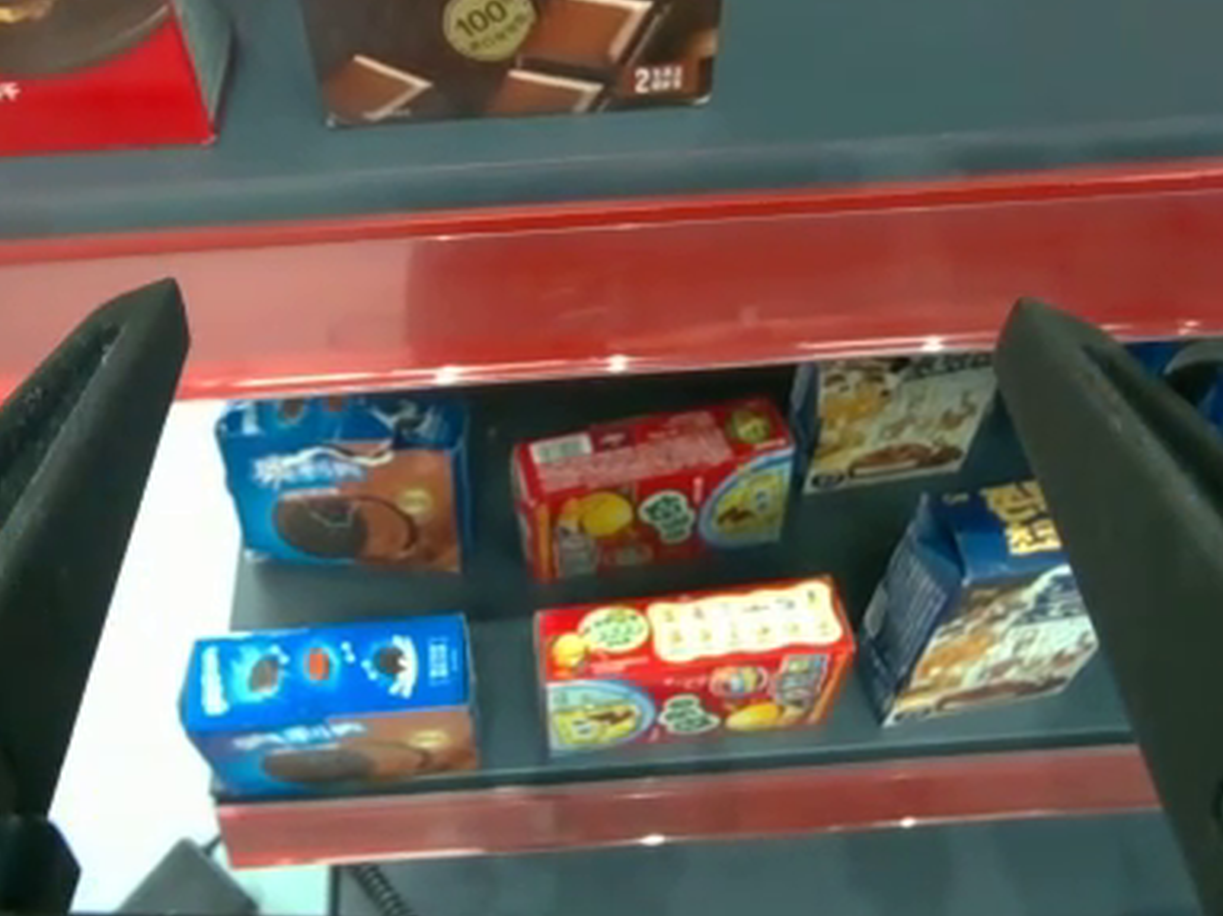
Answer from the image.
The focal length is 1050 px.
From end to end, how long is the cookie box at (704, 662), in cm? Answer in JSON.
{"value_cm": 13.7}
What is the distance between the camera and the cookie box at (704, 662), in cm? Answer in JSON.
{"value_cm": 45.5}
Compute the real length of the red carton at (646, 489). Measure in cm. Answer in JSON.
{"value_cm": 14.1}
